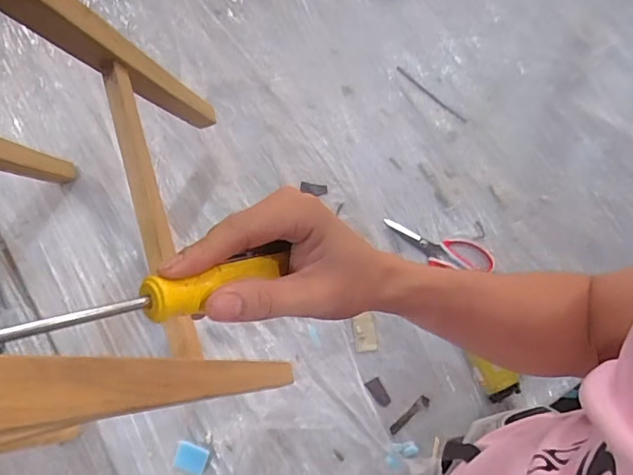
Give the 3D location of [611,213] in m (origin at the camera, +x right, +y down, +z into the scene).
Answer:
(0.501, -0.041, 0.851)

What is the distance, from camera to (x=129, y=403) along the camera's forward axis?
0.359m

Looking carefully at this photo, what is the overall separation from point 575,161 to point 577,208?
0.089 meters

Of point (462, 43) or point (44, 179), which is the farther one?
point (462, 43)

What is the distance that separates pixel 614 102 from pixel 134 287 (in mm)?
920

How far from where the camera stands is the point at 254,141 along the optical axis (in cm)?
89.5

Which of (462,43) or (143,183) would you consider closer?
(143,183)

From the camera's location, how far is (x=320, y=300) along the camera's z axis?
279mm

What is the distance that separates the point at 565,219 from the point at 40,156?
866mm

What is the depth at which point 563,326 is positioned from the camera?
38.5 cm

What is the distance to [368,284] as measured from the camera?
303mm

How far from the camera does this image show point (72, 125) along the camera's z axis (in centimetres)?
88.9

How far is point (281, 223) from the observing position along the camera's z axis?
273 mm

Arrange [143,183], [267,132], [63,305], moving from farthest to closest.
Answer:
[267,132] > [63,305] > [143,183]

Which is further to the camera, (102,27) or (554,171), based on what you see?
(554,171)

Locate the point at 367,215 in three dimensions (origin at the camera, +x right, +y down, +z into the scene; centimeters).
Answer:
(8.7, -3.7, 84.9)

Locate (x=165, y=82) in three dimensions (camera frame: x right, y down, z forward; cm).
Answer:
(-20.4, -20.9, 67.4)

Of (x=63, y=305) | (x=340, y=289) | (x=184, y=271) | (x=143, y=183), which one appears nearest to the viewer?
(x=184, y=271)

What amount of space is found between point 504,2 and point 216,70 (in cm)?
57.3

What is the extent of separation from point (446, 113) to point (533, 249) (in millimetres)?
283

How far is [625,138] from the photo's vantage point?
2.937ft

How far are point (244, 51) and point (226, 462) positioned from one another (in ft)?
2.337

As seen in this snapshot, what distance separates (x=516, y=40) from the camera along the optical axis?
97.5 centimetres
